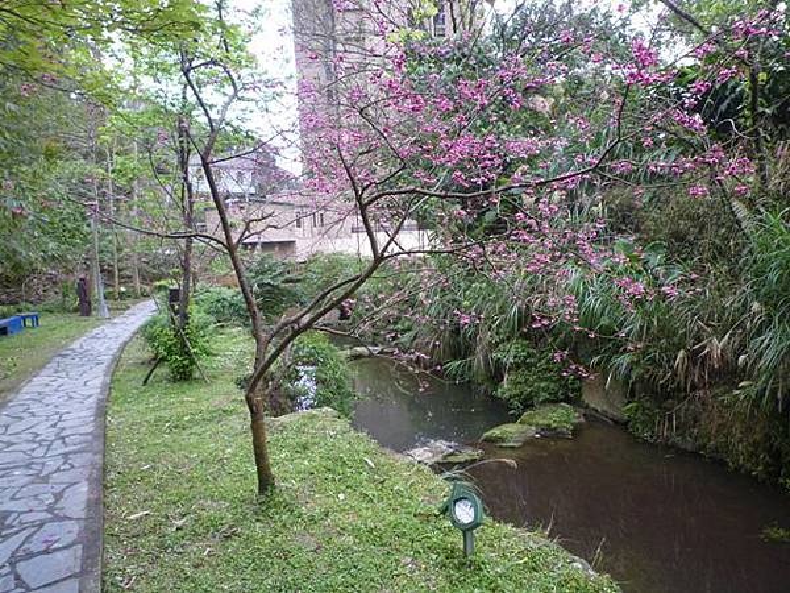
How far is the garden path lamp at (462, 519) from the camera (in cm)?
237.5
